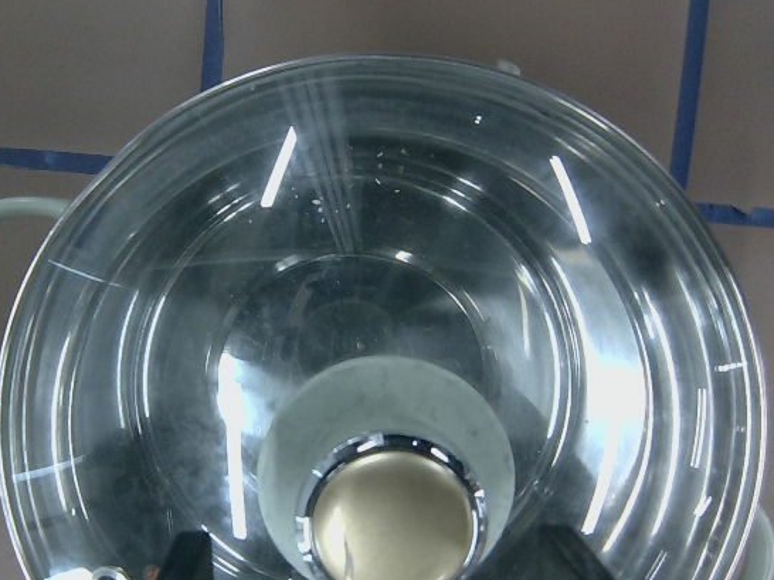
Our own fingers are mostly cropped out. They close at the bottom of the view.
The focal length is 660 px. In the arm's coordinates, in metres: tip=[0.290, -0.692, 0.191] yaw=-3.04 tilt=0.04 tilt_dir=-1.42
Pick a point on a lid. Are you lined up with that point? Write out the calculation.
Lid: at (359, 278)
Spot straight below the gripper: (373, 556)
Offset right in the picture ≈ 0.003 m
Offset up in the picture ≈ 0.068 m
Picture right, in the arm's axes = (cos(yaw), sin(yaw)) = (cos(-3.04), sin(-3.04)) = (-0.995, -0.101)
Picture up, in the arm's axes = (-sin(yaw), cos(yaw)) = (0.101, -0.995)
Move = offset right * picture right + offset up * picture up = 0.003 * (-0.995, -0.101) + 0.068 * (0.101, -0.995) = (0.004, -0.068) m
Goal = tip + move = (0.290, -0.692) + (0.004, -0.068) = (0.294, -0.760) m
Distance to move = sqrt(0.004^2 + (-0.068)^2) = 0.068 m
Lined up (within 0.02 m)? 0.068 >= 0.02, so no
